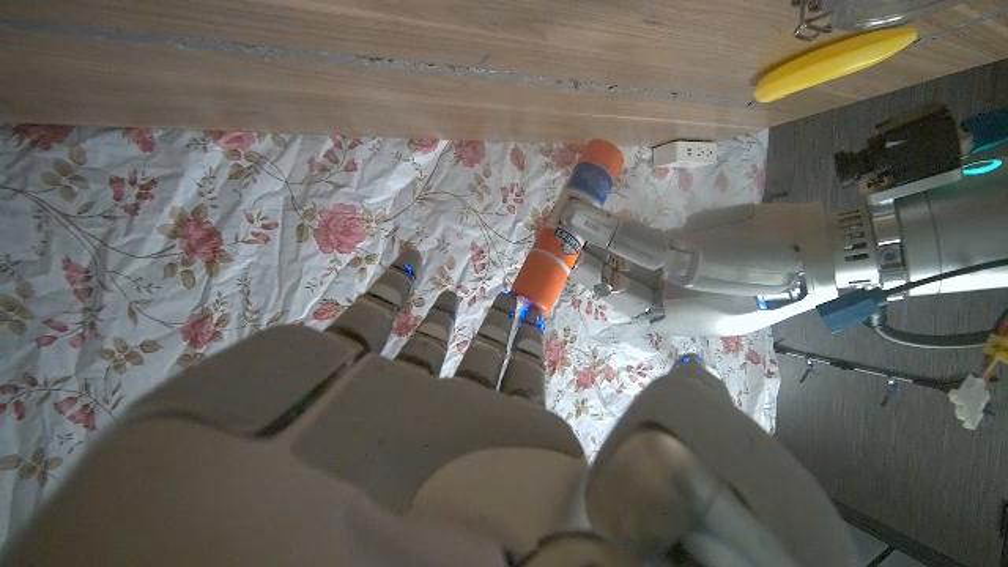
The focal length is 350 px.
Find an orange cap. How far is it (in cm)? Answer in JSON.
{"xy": [604, 155], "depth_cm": 21.9}
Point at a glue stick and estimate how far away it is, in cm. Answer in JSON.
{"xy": [552, 260], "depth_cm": 20.0}
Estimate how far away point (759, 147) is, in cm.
90.5
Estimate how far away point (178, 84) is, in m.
0.37
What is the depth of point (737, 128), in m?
0.73
